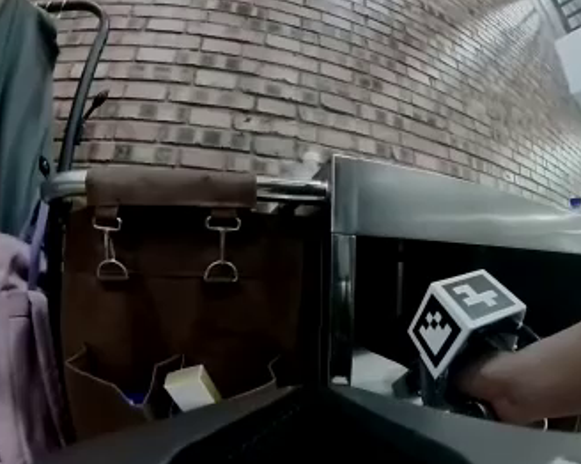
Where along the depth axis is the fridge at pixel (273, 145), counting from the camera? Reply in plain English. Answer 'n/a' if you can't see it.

n/a

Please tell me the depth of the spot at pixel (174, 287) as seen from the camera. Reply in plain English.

The estimated depth of the spot at pixel (174, 287) from the camera is 0.238 m.

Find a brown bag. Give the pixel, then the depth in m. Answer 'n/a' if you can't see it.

(172, 278), 0.238 m

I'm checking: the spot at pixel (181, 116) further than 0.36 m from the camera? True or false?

True.

